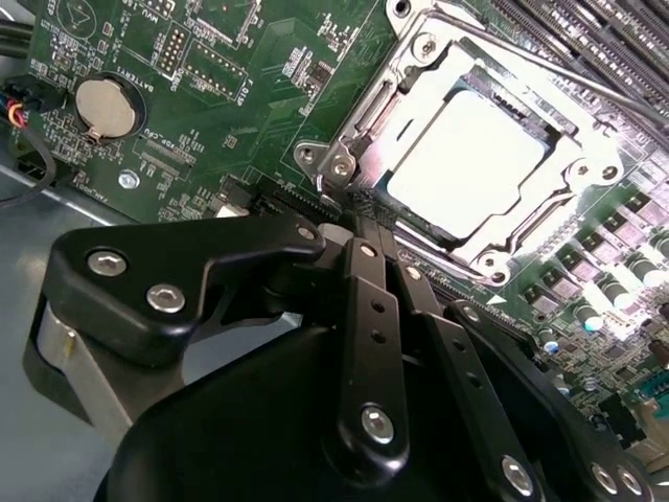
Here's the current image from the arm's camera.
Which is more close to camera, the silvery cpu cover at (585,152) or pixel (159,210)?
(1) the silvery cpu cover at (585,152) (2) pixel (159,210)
1
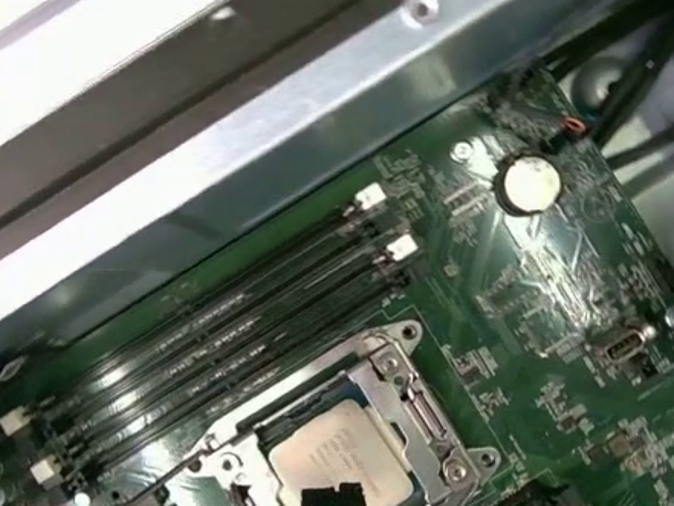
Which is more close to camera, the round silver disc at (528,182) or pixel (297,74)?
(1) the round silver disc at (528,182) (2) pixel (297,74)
2
